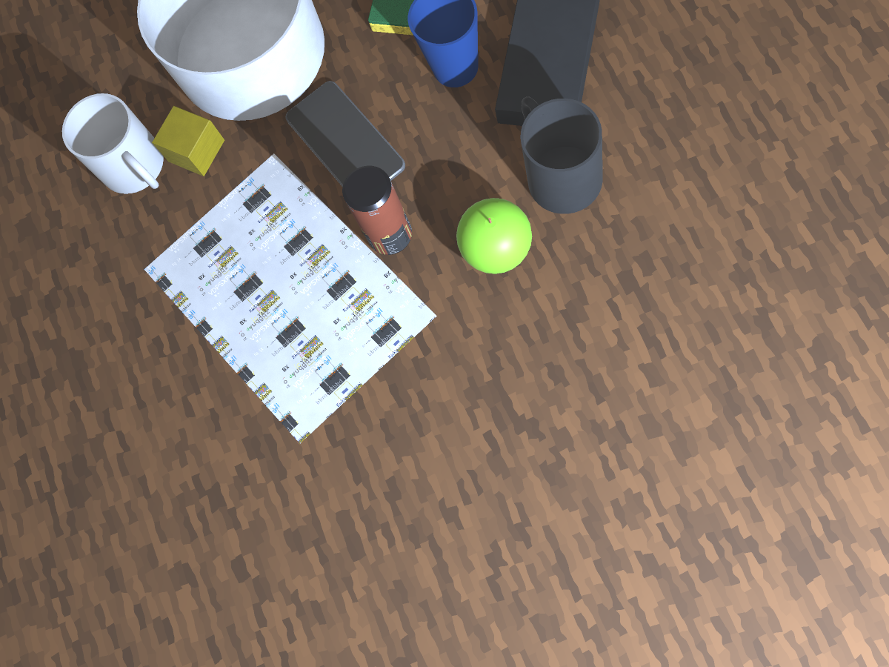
How far does the can at column 377, row 210 lie from the point of view of this shot?
Options: 114 centimetres | 70 centimetres
114 centimetres

Guess how far the cup at column 446, row 28 is from the lens.
Options: 19 centimetres | 36 centimetres | 68 centimetres | 129 centimetres
129 centimetres

the block at column 188, row 141 further than 200 centimetres from cam
Options: Yes | No
No

what depth is the phone at column 341, row 134 at
Options: 131 centimetres | 209 centimetres
131 centimetres

